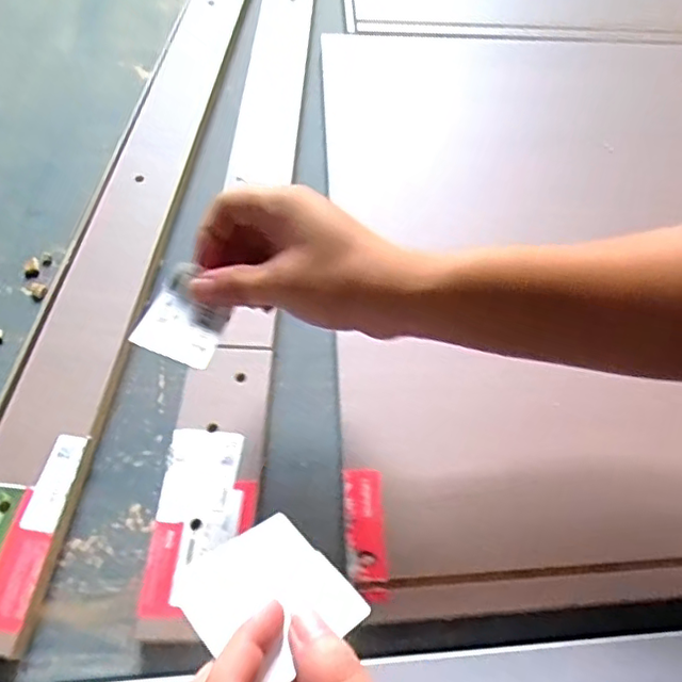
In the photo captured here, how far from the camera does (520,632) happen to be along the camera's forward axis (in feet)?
1.211

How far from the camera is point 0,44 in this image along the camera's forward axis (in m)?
0.642

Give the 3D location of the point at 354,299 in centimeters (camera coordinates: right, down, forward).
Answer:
(0.8, -2.2, 31.6)

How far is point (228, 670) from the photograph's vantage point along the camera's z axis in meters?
0.243

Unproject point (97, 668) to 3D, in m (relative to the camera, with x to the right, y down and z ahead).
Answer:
(-0.136, 0.184, 0.362)

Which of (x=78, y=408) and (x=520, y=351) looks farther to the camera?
(x=78, y=408)

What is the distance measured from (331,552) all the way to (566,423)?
0.594 feet

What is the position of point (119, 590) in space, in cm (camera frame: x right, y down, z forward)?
(-13.2, 15.0, 38.4)

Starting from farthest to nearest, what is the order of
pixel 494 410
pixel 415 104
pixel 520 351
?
pixel 415 104 > pixel 494 410 > pixel 520 351

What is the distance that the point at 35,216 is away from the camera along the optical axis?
0.534 m

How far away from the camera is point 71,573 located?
38.8cm

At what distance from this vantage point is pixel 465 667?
35.1cm

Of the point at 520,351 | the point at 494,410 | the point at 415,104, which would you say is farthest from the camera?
the point at 415,104

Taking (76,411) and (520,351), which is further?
(76,411)

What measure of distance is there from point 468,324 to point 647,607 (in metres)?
0.214

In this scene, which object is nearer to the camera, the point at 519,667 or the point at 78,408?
the point at 519,667

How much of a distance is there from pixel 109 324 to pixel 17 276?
0.321 ft

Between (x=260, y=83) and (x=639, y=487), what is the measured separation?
1.801ft

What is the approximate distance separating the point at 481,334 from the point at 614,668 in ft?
0.687

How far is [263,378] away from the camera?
444mm

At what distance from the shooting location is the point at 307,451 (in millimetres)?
429

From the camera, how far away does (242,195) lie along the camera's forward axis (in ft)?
1.112

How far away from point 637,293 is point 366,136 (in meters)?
0.378
